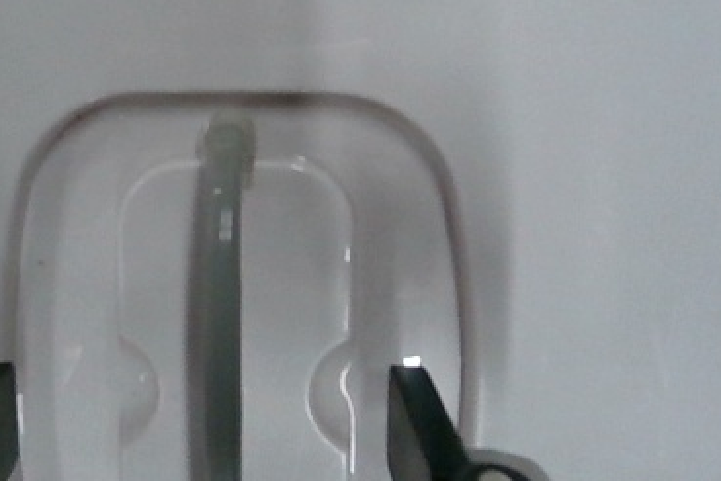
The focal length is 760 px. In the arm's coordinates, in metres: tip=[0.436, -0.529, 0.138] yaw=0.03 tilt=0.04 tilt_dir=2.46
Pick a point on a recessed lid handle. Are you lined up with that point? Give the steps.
Recessed lid handle: pixel (219, 298)
Going straight down, the gripper lands at: (200, 416)
Error right in the picture ≈ 0.006 m
Error up in the picture ≈ 0.029 m
Picture right, in the arm's axes = (cos(yaw), sin(yaw)) = (cos(0.03), sin(0.03)) = (1.000, 0.030)
Picture up, in the arm's axes = (-sin(yaw), cos(yaw)) = (-0.030, 1.000)
Move = error right * picture right + error up * picture up = 0.006 * (1.000, 0.030) + 0.029 * (-0.030, 1.000) = (0.005, 0.029) m
New position = tip + move = (0.436, -0.529) + (0.005, 0.029) = (0.441, -0.500) m
Distance to move = sqrt(0.005^2 + 0.029^2) = 0.029 m
Lined up (within 0.02 m)? 0.029 >= 0.02, so no
